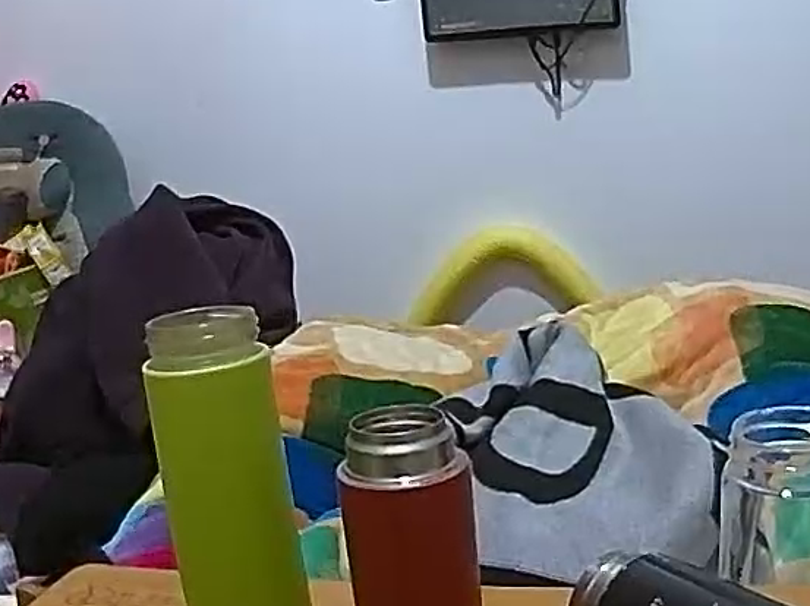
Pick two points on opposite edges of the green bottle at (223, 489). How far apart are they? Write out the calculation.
True span ≈ 6.1 cm
Edges: (165, 499), (288, 478)
Span in pixels = sqrt((288 - 165)^2 + (499 - 478)^2) = 125 px
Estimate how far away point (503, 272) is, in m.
1.963
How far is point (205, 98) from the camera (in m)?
1.965
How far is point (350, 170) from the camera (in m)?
1.964
